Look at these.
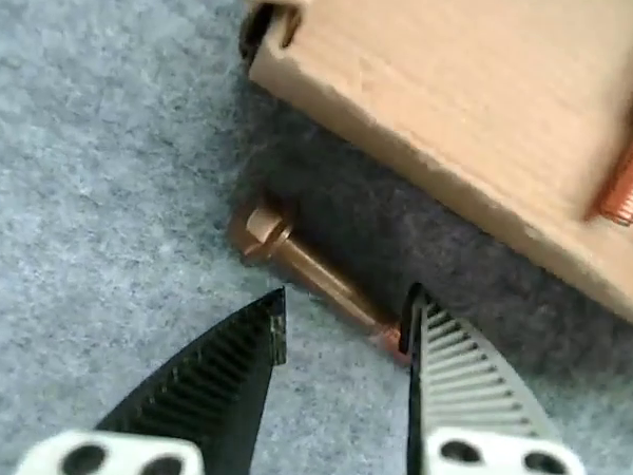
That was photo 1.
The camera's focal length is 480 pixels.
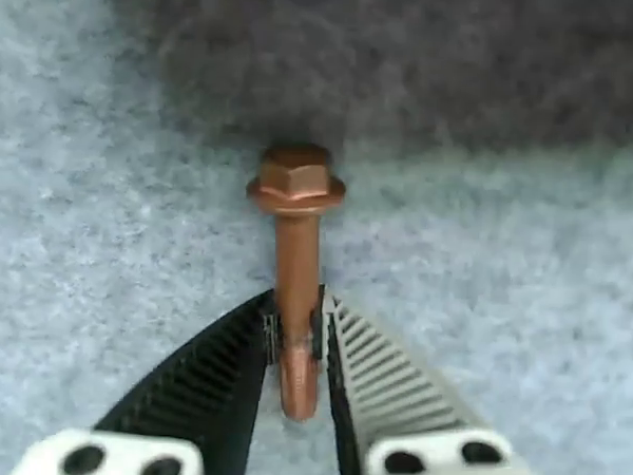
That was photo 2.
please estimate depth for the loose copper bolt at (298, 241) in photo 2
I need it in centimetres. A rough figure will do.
The depth is 10 centimeters.
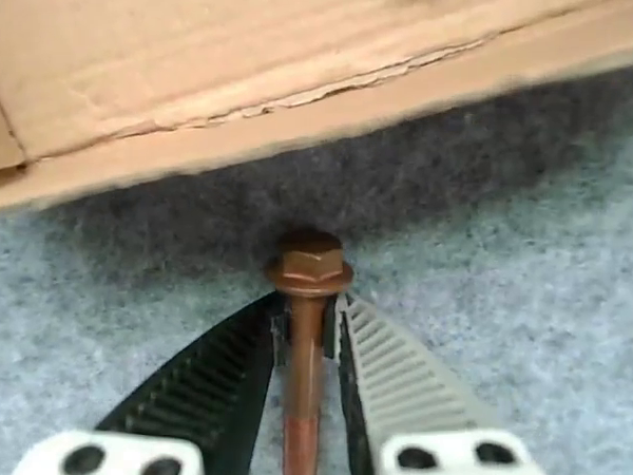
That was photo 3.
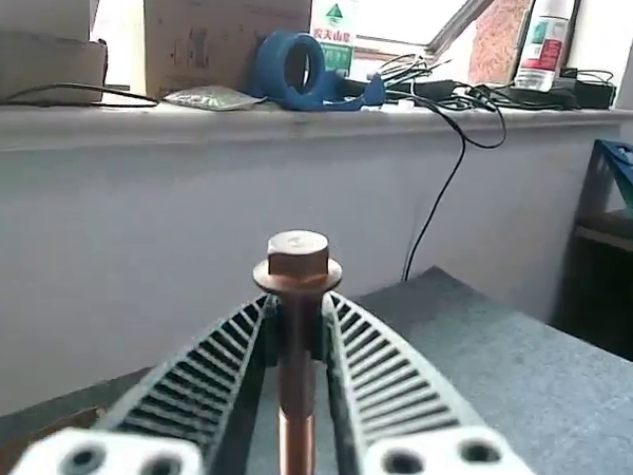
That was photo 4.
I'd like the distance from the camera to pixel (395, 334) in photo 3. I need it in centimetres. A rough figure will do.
Somewhere near 10 centimeters.
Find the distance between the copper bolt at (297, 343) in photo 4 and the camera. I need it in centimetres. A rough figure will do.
The depth is 12 centimeters.
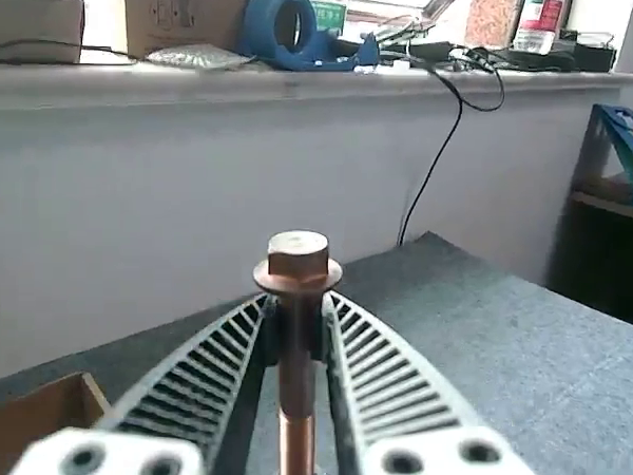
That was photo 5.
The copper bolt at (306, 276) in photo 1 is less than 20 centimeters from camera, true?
Yes
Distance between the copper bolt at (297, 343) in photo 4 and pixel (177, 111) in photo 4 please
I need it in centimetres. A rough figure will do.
About 32 centimeters apart.
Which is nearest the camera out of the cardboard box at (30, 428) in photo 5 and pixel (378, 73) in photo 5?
It looks like the cardboard box at (30, 428) in photo 5 is nearer.
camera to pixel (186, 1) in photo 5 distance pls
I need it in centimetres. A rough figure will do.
It's about 40 centimeters away.
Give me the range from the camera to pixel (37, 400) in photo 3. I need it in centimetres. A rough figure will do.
Estimated at 12 centimeters.
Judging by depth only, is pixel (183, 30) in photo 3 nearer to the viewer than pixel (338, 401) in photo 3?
Yes
